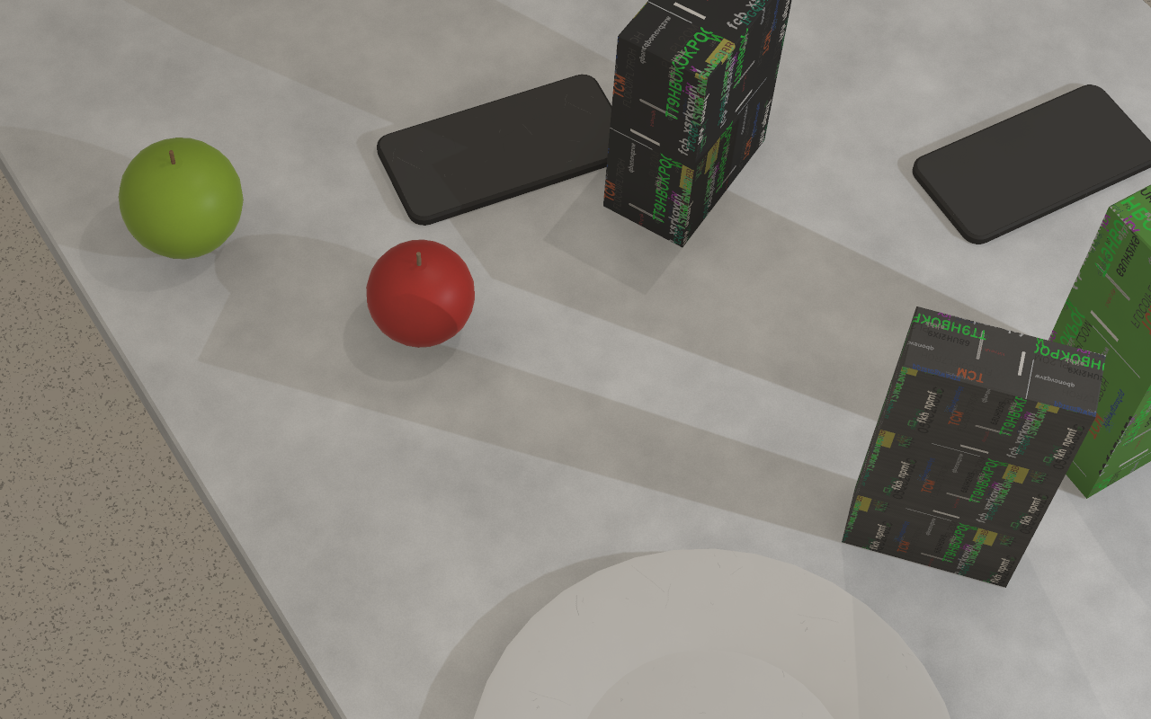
Ranking the phone at (1033,164) and the box at (971,445) by distance from the camera, which comes out farther?
phone
Of point (1119,106) and point (954,703), which is a longer way from the camera?
point (1119,106)
So how far away from us is point (674,176) in this picture, in cm? Digits only.
110.1
Distance of the box at (971,445) relative to the phone at (1033,164), in cm? Digits only.
32.3
